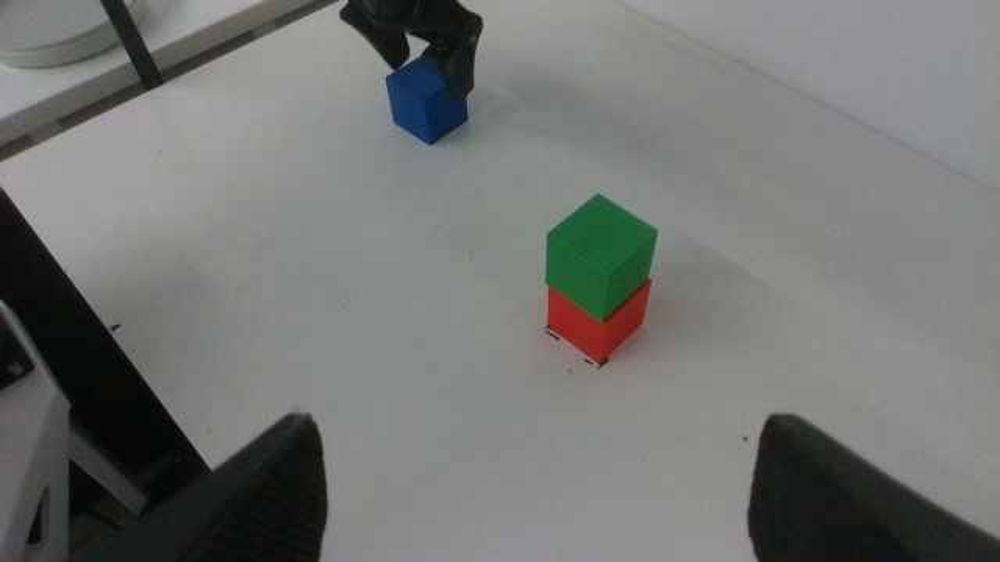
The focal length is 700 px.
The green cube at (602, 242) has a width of 6.7 centimeters.
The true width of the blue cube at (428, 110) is 6.9 centimeters.
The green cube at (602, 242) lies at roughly 43.1 centimeters from the camera.
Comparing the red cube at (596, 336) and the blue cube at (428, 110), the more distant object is the blue cube.
